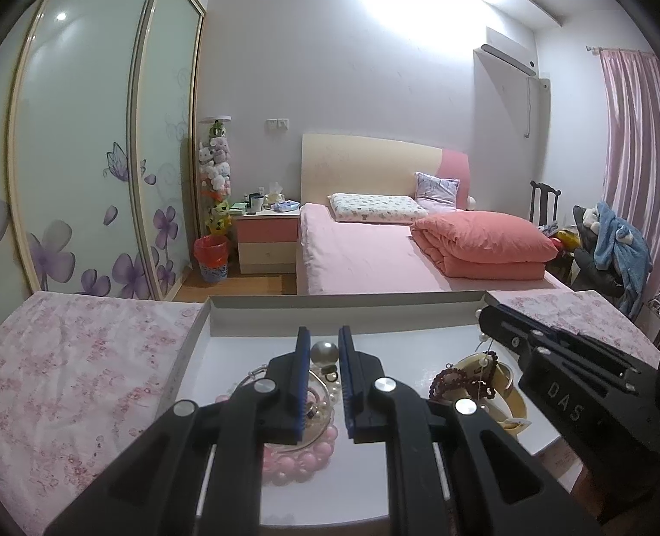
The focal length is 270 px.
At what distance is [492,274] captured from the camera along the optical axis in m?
1.063

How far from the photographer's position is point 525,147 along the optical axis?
6.806ft

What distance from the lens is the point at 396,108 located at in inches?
72.86

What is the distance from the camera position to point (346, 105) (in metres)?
1.809

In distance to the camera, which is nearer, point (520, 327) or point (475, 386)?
point (520, 327)

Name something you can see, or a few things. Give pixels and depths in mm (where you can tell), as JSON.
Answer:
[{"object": "nightstand", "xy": [267, 240], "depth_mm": 1822}, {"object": "shallow white tray", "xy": [347, 301], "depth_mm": 270}, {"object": "pink bed", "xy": [368, 253], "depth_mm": 1267}, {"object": "cream bangle", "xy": [512, 401]}, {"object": "pink floral cloth", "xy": [68, 377]}, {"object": "silver ball", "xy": [324, 352], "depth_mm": 117}]

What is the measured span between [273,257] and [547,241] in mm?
1756

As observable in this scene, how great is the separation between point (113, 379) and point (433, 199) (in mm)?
2191

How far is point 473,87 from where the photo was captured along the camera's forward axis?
1.790 metres

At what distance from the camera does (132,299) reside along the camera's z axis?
281mm

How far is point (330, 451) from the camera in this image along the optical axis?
0.456 ft

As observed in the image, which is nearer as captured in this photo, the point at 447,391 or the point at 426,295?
the point at 447,391

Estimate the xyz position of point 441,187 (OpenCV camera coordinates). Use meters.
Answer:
(0.920, -0.663, 1.980)

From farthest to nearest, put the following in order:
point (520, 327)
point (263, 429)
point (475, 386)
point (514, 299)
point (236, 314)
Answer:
point (514, 299) → point (236, 314) → point (475, 386) → point (520, 327) → point (263, 429)

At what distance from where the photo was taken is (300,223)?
1.768 metres

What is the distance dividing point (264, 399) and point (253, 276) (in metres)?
1.903

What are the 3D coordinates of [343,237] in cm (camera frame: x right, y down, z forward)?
(7.1, -16.5, 143.2)

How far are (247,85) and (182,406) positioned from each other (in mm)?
2241
